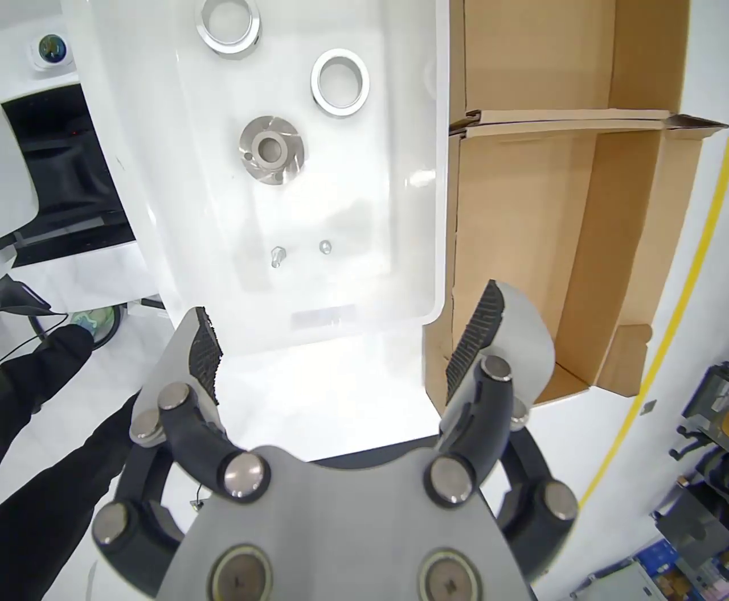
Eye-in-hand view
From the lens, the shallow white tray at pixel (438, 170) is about 0.18 m away.
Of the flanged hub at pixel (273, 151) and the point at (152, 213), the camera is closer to the point at (152, 213).
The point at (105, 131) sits 0.22 m from the camera.
